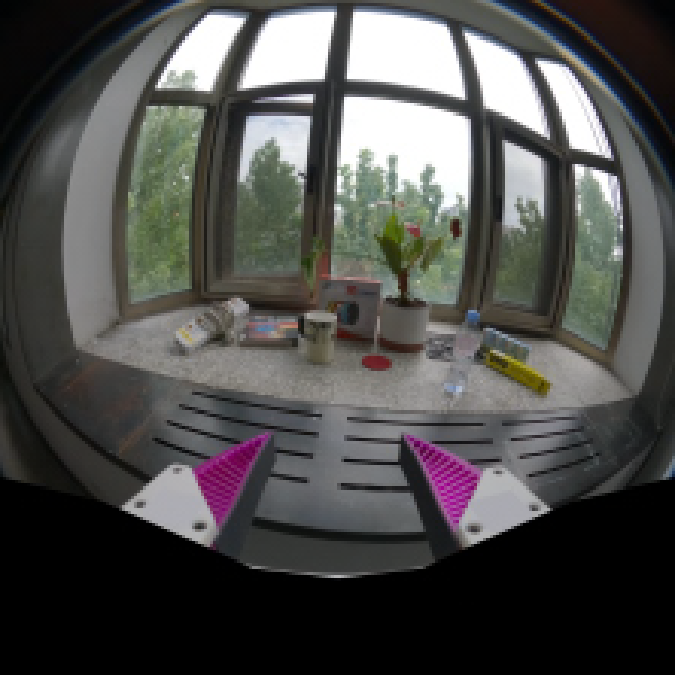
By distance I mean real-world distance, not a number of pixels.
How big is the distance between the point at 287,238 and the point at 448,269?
77.1cm

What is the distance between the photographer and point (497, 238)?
3.159 ft

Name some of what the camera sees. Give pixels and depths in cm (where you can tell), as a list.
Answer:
- clear plastic water bottle (466,354)
- white pot (402,311): 81.8 cm
- stone windowsill (180,375): 62.5 cm
- small grey cup (320,335): 72.1 cm

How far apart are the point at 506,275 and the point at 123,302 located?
1.854 meters

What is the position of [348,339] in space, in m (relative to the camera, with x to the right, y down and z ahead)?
(0.038, 0.005, 0.943)

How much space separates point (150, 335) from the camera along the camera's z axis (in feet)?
2.749

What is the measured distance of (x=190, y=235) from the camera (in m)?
1.113

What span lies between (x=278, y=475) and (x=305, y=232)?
3.072 ft

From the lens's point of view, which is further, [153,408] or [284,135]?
[284,135]

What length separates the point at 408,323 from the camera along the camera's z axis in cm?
82.8

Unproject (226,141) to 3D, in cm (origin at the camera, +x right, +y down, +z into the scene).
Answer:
(-55.0, -96.9, 95.1)

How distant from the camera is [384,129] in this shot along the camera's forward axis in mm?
928

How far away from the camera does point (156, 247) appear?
0.998 m

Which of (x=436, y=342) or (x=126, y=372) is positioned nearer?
(x=126, y=372)

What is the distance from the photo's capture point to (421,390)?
65.0 centimetres

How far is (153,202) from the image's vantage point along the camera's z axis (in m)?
0.887

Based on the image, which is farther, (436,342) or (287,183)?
(287,183)

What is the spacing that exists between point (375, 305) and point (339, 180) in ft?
2.067
